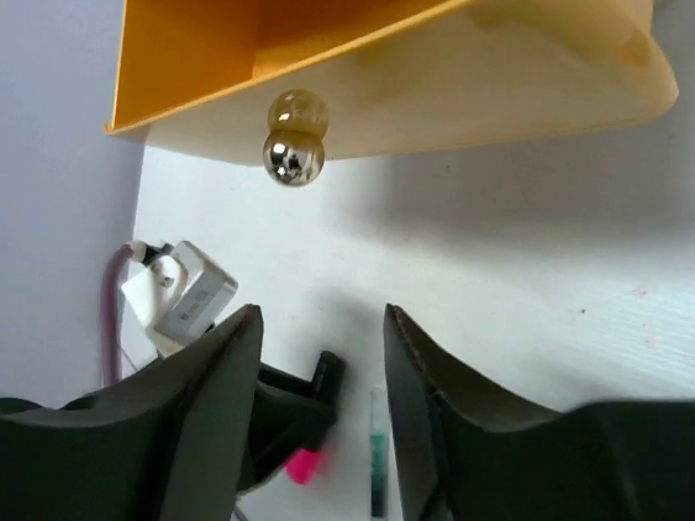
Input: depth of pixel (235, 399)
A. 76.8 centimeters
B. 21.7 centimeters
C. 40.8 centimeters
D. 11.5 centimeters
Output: D
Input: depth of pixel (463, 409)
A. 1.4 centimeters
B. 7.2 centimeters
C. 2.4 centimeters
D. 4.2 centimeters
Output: B
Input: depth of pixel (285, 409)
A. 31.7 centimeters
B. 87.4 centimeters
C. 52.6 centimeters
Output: A
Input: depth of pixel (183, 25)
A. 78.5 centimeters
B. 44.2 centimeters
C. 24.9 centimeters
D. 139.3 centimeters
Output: C
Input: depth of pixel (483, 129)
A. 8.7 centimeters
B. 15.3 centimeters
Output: B
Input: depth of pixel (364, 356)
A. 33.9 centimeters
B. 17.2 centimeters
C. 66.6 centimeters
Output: A
